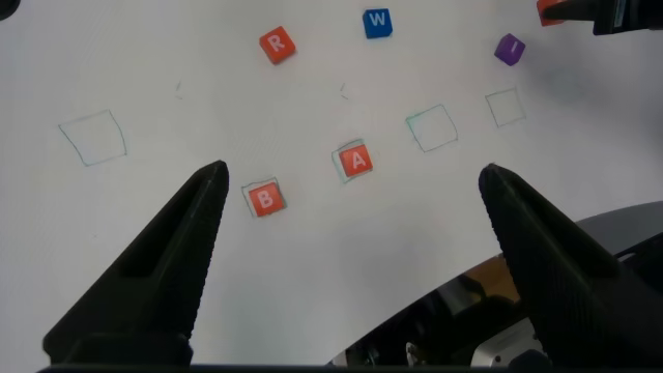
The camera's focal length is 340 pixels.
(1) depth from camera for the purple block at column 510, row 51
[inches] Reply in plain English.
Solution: In this image, the depth of the purple block at column 510, row 51 is roughly 17.4 in.
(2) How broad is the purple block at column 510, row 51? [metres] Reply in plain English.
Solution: From the image, the width of the purple block at column 510, row 51 is estimated at 0.035 m.
